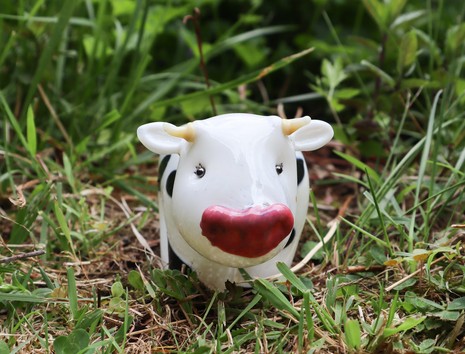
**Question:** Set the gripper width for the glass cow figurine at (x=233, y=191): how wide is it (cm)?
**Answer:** About 7.4 cm

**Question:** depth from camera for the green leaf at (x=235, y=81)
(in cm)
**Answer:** About 33.9 cm

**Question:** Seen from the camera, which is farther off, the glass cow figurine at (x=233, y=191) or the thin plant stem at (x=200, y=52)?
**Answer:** The thin plant stem

